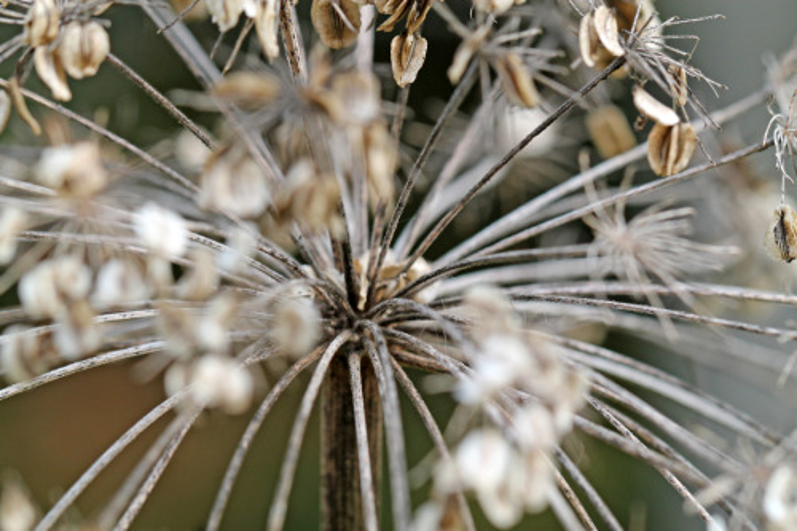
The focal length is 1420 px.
farther target (the spot at [396, 283], the papery seed husk at [247, 90]): spot at [396, 283]
how much farther the spot at [604, 117] is than the pale beige seed at [83, 48] (metres): 0.084
spatial distance the brown seed at [592, 43] to the papery seed husk at [247, 90] (metres): 0.063
